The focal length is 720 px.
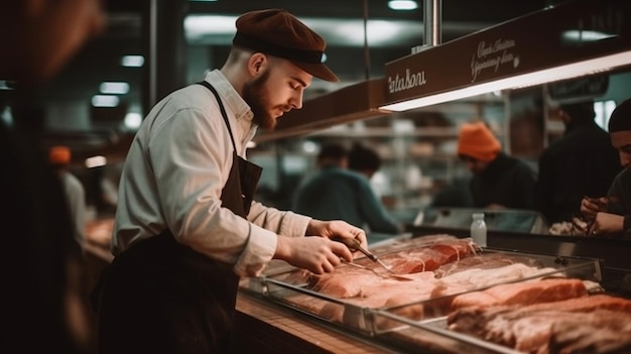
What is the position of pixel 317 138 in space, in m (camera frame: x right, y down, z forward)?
(0.02, -0.62, 11.59)

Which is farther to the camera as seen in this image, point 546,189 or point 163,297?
point 546,189

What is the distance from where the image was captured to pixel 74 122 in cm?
1811

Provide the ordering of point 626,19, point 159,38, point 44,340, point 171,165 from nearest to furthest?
point 44,340
point 626,19
point 171,165
point 159,38

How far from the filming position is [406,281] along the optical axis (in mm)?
2611

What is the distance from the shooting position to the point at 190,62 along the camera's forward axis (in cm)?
1039

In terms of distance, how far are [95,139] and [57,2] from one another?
10564mm

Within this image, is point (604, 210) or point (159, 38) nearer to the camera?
point (604, 210)

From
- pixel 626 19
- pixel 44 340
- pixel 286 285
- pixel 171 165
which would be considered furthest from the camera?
pixel 286 285

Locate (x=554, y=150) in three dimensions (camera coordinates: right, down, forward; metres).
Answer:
(1.58, -0.17, 4.73)

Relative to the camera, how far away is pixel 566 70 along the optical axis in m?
2.12

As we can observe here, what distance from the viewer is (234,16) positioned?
743cm

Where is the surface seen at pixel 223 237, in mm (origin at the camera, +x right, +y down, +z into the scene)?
(-288, 189, 2244)

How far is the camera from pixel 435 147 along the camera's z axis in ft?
36.9

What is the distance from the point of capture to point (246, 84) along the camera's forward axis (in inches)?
102

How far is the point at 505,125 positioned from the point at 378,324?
7512 mm

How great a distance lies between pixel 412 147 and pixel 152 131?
882cm

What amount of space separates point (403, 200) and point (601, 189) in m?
7.90

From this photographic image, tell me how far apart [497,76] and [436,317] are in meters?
0.75

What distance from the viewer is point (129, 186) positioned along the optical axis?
96.9 inches

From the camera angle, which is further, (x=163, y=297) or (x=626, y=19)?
(x=163, y=297)

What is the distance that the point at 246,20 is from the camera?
257 cm

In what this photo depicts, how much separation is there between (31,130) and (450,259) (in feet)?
6.31
